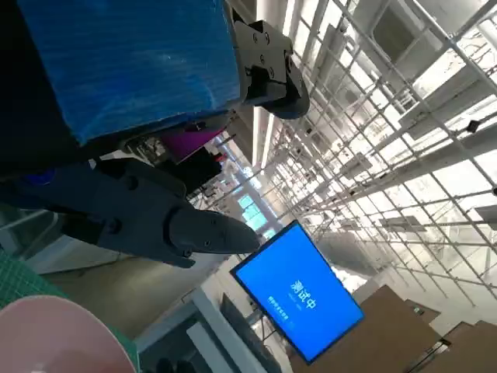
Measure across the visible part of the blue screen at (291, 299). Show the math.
True size ≈ 30.8 cm
Opposite edges: (268, 318), (331, 268)
Apparent size = sqrt((331 - 268)^2 + (318 - 268)^2) = 80 px
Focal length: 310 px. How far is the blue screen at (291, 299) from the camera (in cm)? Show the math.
Distance from the camera = focal length * true size / apparent size = 310 * 30.8 / 80 = 119.3 cm
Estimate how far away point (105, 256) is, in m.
1.91
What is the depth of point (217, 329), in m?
1.00
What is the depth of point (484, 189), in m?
3.14
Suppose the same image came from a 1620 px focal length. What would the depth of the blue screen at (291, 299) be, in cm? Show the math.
Distance from the camera = focal length * true size / apparent size = 1620 * 30.8 / 80 = 623.7 cm
